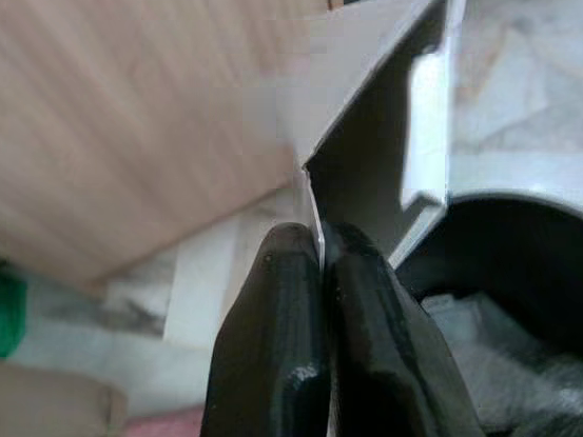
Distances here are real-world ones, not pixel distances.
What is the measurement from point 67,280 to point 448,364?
814 millimetres

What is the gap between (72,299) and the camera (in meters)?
0.845

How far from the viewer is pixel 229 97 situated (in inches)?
21.49

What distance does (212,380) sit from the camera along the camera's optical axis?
6.4 cm

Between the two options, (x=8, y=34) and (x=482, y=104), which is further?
(x=482, y=104)

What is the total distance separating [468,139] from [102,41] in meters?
0.665

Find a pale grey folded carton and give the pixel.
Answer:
(393, 112)

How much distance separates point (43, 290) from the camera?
86.3 centimetres

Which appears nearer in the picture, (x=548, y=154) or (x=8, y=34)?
(x=8, y=34)

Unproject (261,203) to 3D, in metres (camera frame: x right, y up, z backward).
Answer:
(-0.059, 0.030, -0.853)

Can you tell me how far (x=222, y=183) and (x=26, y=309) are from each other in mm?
508

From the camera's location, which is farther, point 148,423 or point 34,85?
point 148,423

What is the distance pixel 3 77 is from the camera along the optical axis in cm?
40.3

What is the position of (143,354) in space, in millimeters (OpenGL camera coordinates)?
(-268, -246, -776)

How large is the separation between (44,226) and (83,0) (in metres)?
0.339

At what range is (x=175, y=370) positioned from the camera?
0.751 metres

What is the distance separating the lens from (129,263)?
797 mm

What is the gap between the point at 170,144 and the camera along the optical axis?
0.569 m
